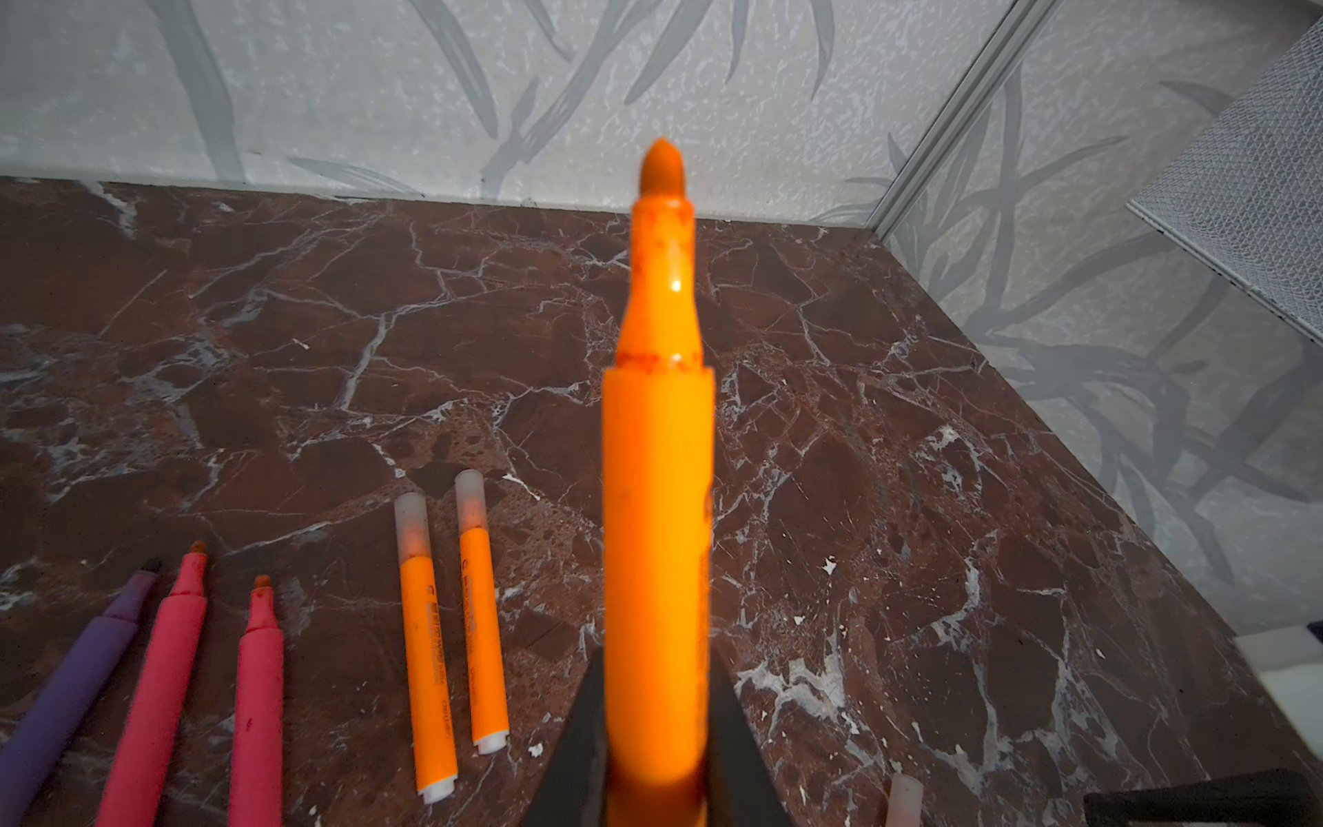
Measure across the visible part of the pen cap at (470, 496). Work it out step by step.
True size: about 3.3 cm
Endpoints: (468, 469), (473, 527)
Apparent size = sqrt((473 - 468)^2 + (527 - 469)^2) = 58 px
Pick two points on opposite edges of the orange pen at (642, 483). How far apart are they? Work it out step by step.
True size: about 1.4 cm
Endpoints: (604, 483), (711, 483)
Apparent size = 711 - 604 = 107 px
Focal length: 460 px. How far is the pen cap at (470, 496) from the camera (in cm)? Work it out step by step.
Depth = focal length * true size / apparent size = 460 * 3.3 / 58 = 26.2 cm
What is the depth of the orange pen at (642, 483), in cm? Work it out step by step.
Depth = focal length * true size / apparent size = 460 * 1.4 / 107 = 6.0 cm
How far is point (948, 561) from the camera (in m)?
0.373
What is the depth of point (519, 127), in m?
0.447
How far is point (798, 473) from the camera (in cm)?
37.5
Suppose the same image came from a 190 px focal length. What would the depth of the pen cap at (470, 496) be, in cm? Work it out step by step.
Depth = focal length * true size / apparent size = 190 * 3.3 / 58 = 10.8 cm
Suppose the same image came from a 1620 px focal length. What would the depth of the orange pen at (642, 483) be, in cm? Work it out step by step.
Depth = focal length * true size / apparent size = 1620 * 1.4 / 107 = 21.2 cm
